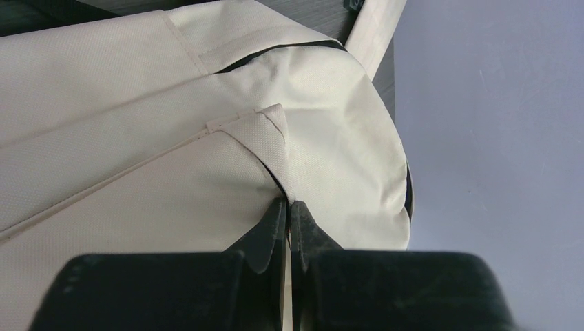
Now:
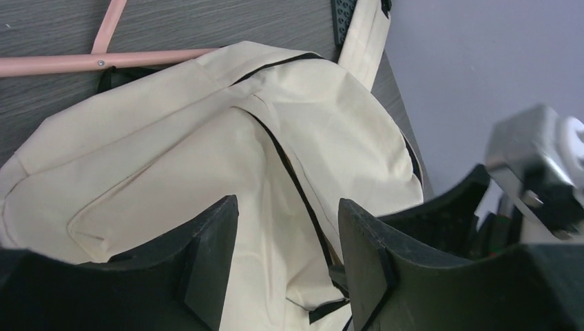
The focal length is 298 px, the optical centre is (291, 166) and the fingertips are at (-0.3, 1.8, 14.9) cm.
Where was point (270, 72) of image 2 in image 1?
[283, 56]
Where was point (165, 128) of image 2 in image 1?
[95, 137]
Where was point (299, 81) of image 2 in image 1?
[313, 77]
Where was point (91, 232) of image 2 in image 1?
out of view
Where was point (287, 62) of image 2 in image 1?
[305, 45]
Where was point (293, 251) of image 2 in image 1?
out of view
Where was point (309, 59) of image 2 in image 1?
[330, 48]
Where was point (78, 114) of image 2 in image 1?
out of view
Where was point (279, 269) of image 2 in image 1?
out of view
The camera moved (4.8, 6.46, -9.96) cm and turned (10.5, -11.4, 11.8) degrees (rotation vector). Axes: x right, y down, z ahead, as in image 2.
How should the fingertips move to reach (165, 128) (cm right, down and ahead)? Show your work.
Match in image 1: (95, 137)
Lens distortion: small
With the camera's turn undone = (95, 137) rotated by (-10.5, 11.4, -11.8) degrees = (173, 223)
Parallax in y = 223 - 128 = 95 px
Pixels from centre = 223 - 166 = 57 px
Depth = (focal length * move down - pixels from centre * move ahead) / parallax = (298 * 6.46 - 57 * (-9.96)) / 95 = (1925.08 - (-567.72)) / 95 = 2492.8 / 95 = 26.2 cm
Right of the camera = (x - centre x) * depth / focal length = (165 - 291) * 26.2 / 298 = -11.1 cm
Down from the camera = (y - centre y) * depth / focal length = (128 - 166) * 26.2 / 298 = -3.3 cm
Offset = (right, down, depth) - fingertips = (-11.1, -3.3, 26.2) - (-0.3, 1.8, 14.9) = (-10.8, -5.1, 11.3) cm
Would closing now pinch that exact spot? no
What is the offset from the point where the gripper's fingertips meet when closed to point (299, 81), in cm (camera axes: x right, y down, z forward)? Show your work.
Match in image 1: (313, 77)
Lens distortion: small
With the camera's turn undone = (313, 77) rotated by (-10.5, 11.4, -11.8) degrees = (359, 123)
Parallax in x = 359 - 299 = 60 px
Pixels from centre = 359 - 291 = 68 px
Depth = (focal length * move right - pixels from centre * move ahead) / parallax = (298 * 4.8 - 68 * (-9.96)) / 60 = (1430.4 - (-677.28)) / 60 = 2107.68 / 60 = 35.1 cm
Right of the camera = (x - centre x) * depth / focal length = (299 - 291) * 35.1 / 298 = 0.9 cm
Down from the camera = (y - centre y) * depth / focal length = (81 - 166) * 35.1 / 298 = -10.0 cm
Offset = (right, down, depth) - fingertips = (0.9, -10.0, 35.1) - (-0.3, 1.8, 14.9) = (1.2, -11.8, 20.2) cm
Would closing now pinch that exact spot? no
